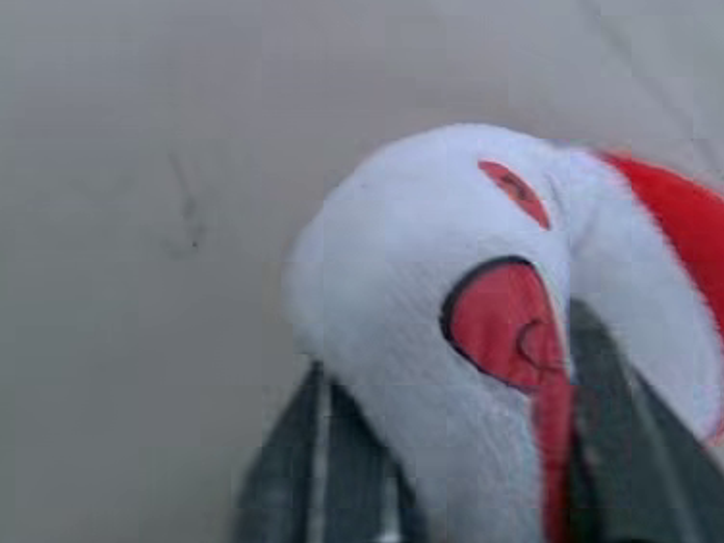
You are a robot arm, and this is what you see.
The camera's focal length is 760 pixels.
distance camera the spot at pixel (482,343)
About 65mm.
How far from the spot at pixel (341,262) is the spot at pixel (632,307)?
About 48mm.
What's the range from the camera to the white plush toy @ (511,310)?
About 66mm.
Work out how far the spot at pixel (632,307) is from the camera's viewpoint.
About 102mm.
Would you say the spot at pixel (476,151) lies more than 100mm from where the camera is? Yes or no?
No.
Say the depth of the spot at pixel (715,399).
About 103mm.
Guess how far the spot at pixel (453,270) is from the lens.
About 68mm.
